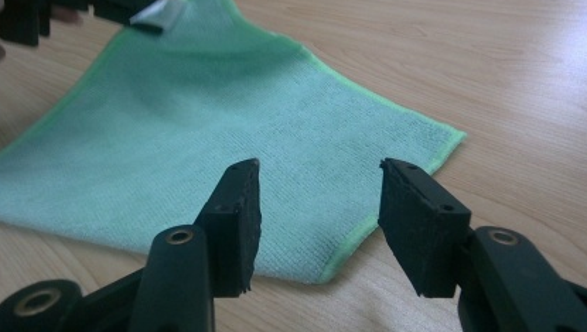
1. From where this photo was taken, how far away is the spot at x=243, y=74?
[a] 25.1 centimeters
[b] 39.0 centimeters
[a]
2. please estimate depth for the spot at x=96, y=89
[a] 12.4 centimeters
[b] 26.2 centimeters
[b]
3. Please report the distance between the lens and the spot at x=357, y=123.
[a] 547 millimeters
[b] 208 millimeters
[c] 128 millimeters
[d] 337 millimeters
[b]
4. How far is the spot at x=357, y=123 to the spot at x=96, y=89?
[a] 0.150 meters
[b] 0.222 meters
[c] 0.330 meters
[b]
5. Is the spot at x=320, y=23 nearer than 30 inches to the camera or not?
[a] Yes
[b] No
[a]
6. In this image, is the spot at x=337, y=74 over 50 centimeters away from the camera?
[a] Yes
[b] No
[b]
